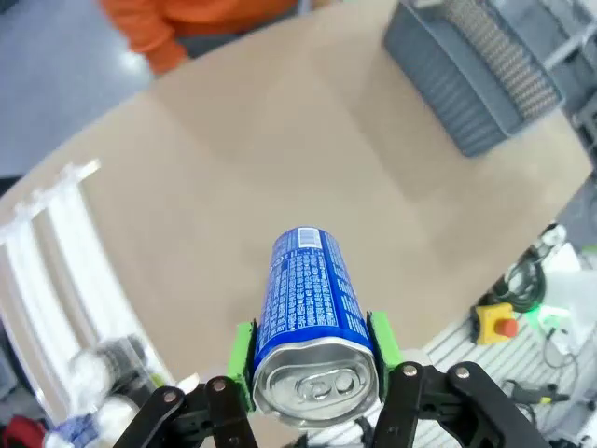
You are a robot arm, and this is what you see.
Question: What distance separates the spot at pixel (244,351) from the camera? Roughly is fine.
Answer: 12 centimeters

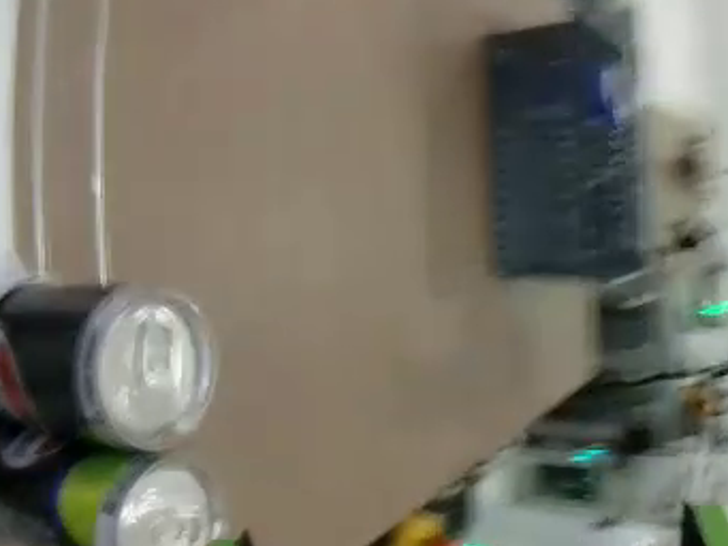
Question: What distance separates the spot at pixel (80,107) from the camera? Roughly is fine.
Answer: 40 centimeters

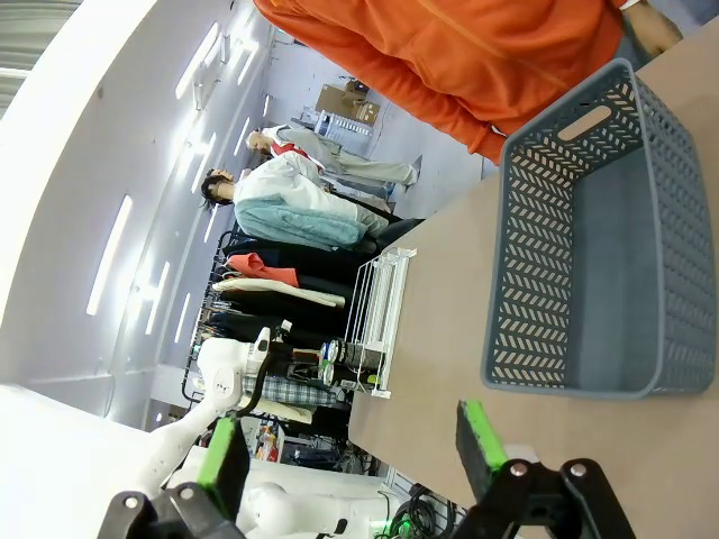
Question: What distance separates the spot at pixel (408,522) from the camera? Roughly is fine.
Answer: 88 centimeters

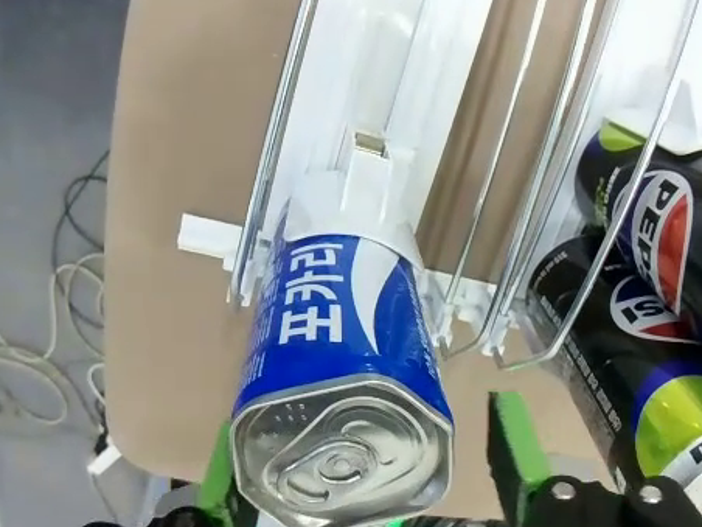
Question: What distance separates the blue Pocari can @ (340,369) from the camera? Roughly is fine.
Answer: 11 centimeters

